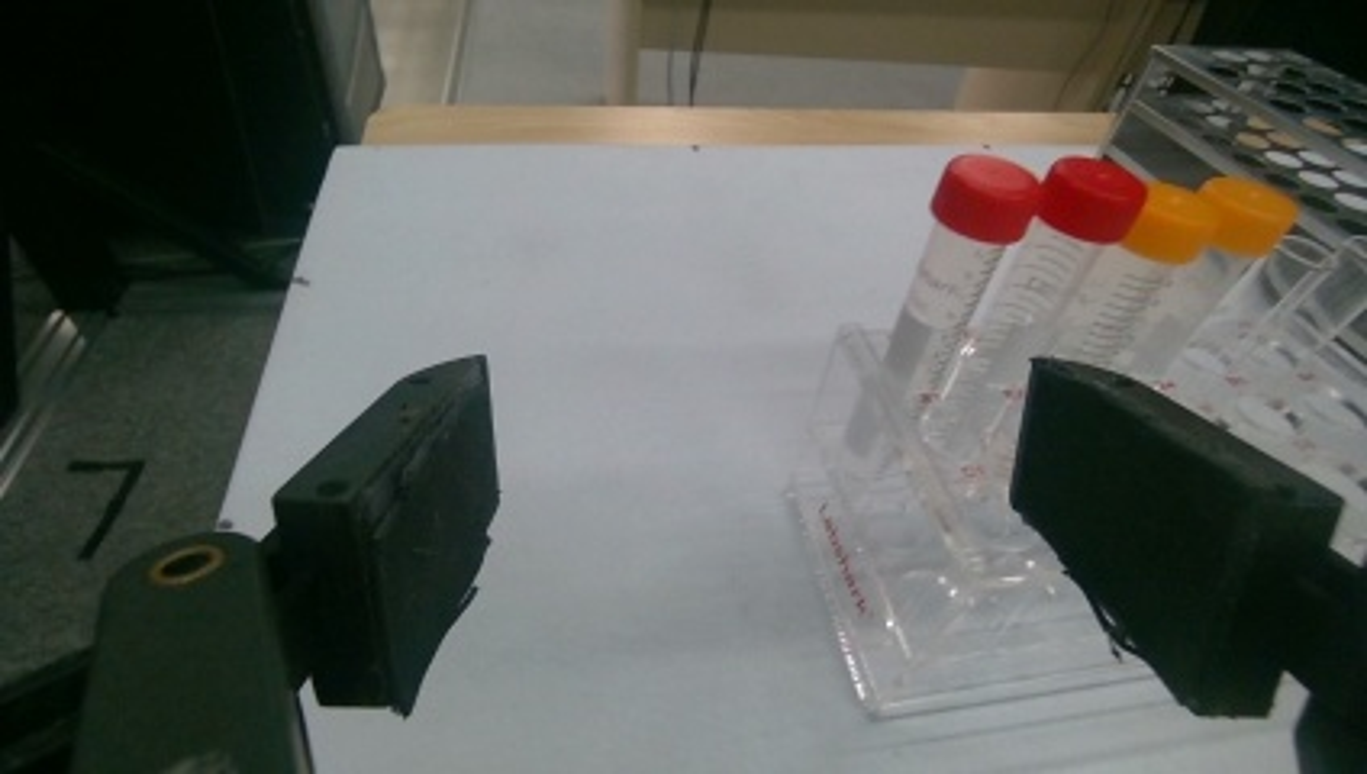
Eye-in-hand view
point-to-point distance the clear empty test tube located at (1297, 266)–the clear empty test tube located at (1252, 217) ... 0.258 metres
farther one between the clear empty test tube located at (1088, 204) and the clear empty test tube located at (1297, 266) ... the clear empty test tube located at (1297, 266)
